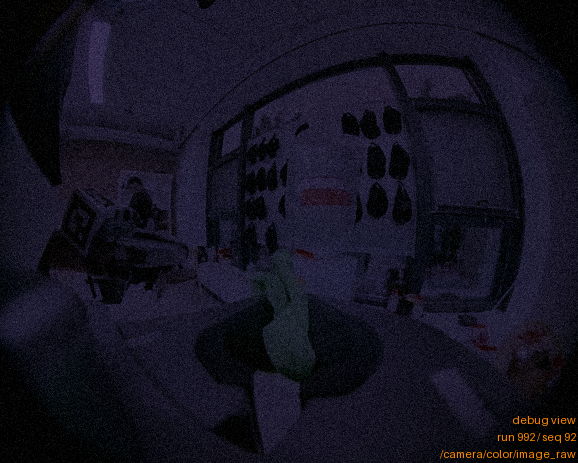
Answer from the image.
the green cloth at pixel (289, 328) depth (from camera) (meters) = 0.08
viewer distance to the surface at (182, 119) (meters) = 1.68
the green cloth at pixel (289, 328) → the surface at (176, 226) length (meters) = 3.16
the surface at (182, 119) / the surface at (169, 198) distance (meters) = 1.51
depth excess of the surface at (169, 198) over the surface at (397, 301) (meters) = 1.45
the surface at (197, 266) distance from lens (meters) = 1.28
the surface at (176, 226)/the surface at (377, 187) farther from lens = surface at (176, 226)
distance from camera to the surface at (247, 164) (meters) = 1.48
